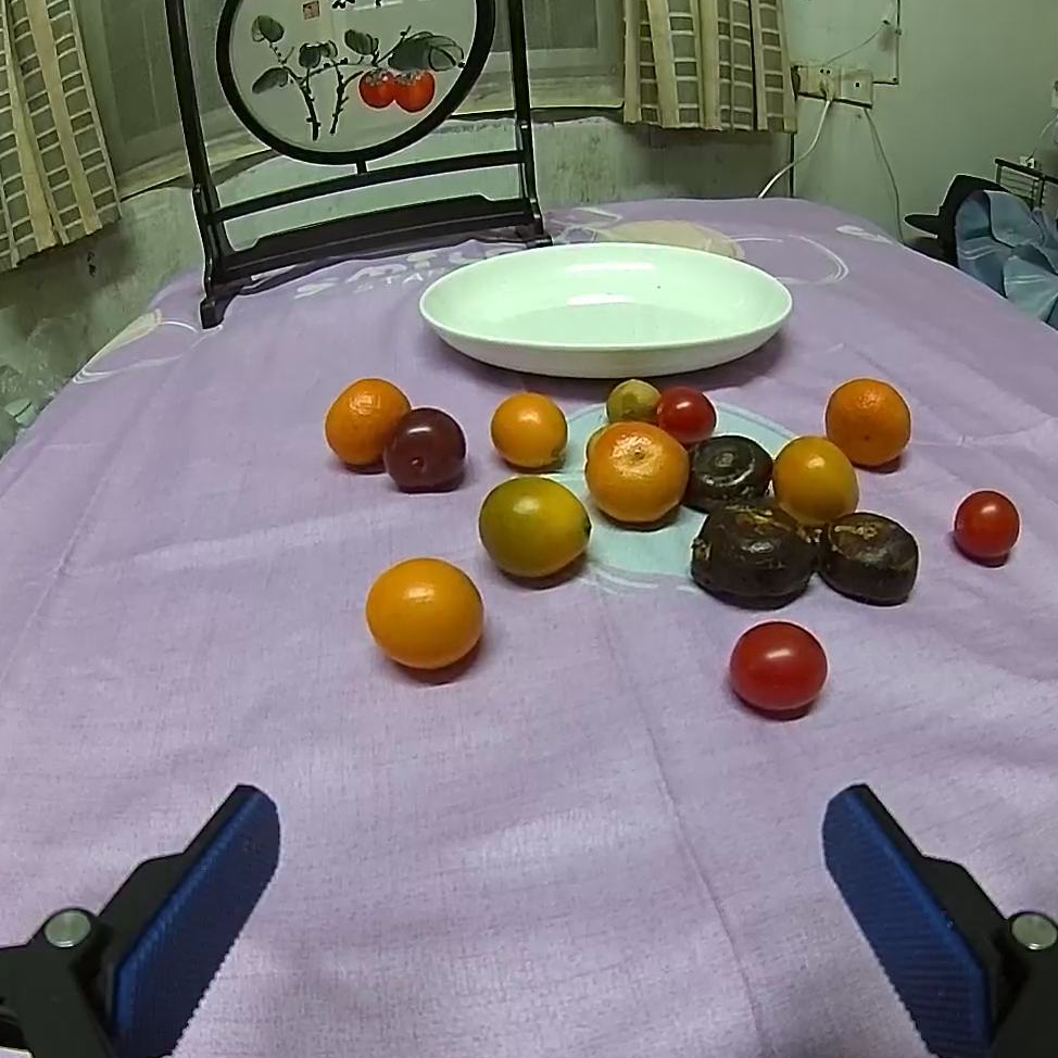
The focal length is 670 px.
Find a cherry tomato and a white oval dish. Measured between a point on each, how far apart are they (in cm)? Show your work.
Cherry tomato: at (773, 666), depth ~ 19.4 cm
White oval dish: at (592, 307), depth ~ 47.0 cm
Difference in the image plane ~ 24.1 cm
Depth difference = 47.0 - 19.4 = 27.6 cm
Distance = sqrt(difference in the image plane**2 + depth difference**2) = sqrt(24.1**2 + 27.6**2) = 36.6 cm
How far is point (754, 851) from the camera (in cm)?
16.5
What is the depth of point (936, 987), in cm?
6.4
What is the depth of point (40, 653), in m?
0.236
